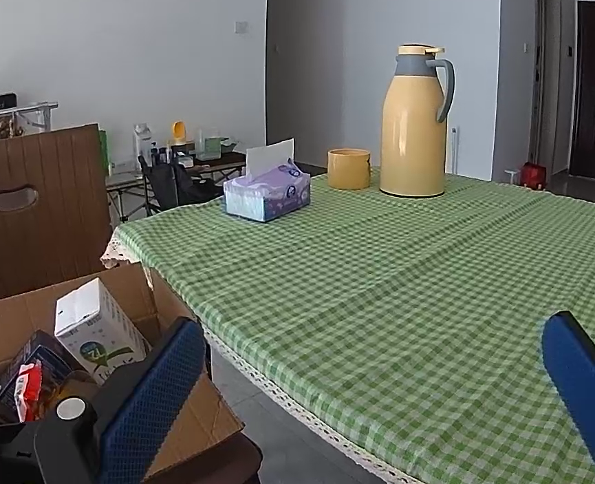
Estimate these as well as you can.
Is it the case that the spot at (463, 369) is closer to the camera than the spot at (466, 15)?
yes
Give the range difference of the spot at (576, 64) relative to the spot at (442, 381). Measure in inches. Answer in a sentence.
Along the optical axis, the spot at (576, 64) is offset behind the spot at (442, 381) by 139.2 inches.
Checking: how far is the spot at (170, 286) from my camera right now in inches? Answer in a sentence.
Seen from the camera, the spot at (170, 286) lies at a depth of 20.5 inches.
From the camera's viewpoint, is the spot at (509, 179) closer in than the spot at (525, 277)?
no
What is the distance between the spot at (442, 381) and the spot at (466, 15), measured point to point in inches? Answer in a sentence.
Measured point to point, the spot at (442, 381) and the spot at (466, 15) are 125.7 inches apart.
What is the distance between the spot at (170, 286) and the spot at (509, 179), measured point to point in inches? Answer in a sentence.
The real-world distance between the spot at (170, 286) and the spot at (509, 179) is approximately 126.6 inches.
